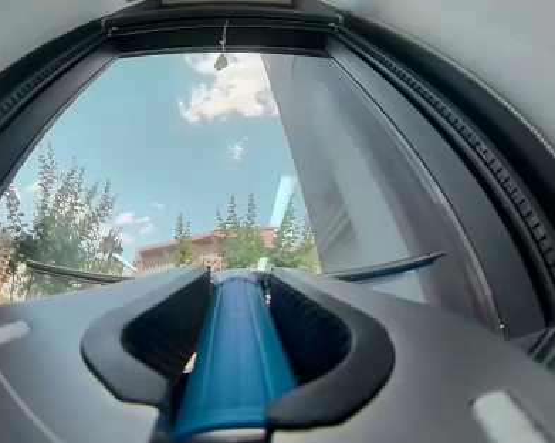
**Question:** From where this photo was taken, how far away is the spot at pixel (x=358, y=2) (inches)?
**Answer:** 16.0 in

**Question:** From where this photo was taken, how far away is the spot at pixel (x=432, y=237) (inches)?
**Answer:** 12.2 in

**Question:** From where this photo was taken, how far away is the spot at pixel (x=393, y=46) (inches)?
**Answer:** 13.0 in

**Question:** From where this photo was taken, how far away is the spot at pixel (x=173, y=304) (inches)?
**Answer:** 3.0 in

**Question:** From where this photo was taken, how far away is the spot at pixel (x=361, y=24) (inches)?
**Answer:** 15.6 in

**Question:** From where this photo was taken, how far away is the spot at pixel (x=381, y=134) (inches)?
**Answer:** 15.6 in

